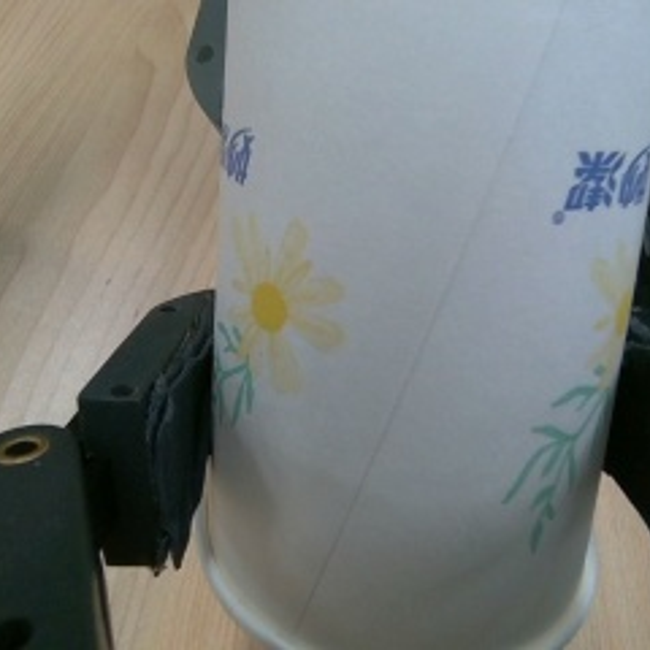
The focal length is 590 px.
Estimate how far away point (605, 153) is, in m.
0.062
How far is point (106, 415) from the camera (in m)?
0.070
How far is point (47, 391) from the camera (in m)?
0.193
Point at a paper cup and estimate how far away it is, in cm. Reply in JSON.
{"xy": [440, 123], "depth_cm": 5.9}
